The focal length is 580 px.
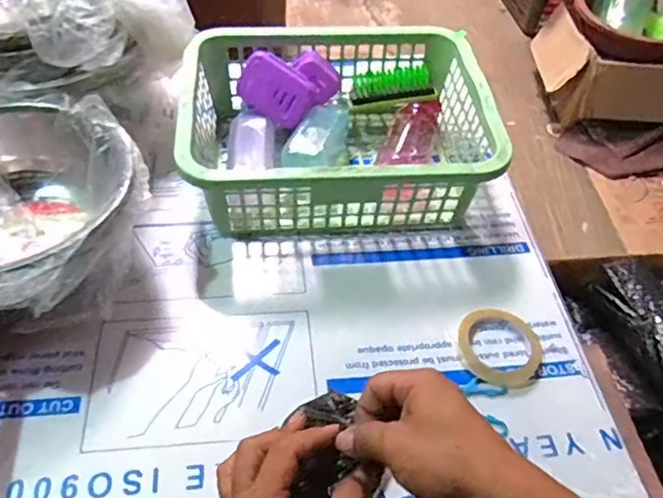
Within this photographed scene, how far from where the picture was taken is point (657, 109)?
161.8cm

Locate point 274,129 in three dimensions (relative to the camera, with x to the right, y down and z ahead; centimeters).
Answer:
(-8.1, -17.0, 82.5)

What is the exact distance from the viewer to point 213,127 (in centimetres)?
85.1

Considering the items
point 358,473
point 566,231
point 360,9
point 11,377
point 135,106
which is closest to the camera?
point 358,473

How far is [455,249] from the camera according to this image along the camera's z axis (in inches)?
31.12

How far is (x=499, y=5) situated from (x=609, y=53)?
1.796ft

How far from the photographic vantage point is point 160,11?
29.96 inches

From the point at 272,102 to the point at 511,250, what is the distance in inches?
15.33

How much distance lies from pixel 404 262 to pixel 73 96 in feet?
1.515

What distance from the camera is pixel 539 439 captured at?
631mm

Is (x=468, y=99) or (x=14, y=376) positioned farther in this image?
(x=468, y=99)

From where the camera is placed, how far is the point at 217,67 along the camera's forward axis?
84.7 cm

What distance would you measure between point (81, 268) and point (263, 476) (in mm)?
326

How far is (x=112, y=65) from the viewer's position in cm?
72.2

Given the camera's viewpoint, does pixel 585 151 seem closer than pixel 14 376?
No

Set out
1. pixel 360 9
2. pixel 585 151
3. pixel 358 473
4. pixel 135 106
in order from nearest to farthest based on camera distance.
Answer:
pixel 358 473 → pixel 135 106 → pixel 585 151 → pixel 360 9

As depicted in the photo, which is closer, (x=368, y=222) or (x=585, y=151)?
(x=368, y=222)

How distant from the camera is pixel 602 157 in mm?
1612

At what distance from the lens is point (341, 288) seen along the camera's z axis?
2.412 ft

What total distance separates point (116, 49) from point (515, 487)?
666 millimetres

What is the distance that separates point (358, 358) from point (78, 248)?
327 millimetres

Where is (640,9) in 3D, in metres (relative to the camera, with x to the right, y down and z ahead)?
(0.803, -0.621, 1.502)

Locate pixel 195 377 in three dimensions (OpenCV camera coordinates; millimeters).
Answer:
(-151, 143, 642)
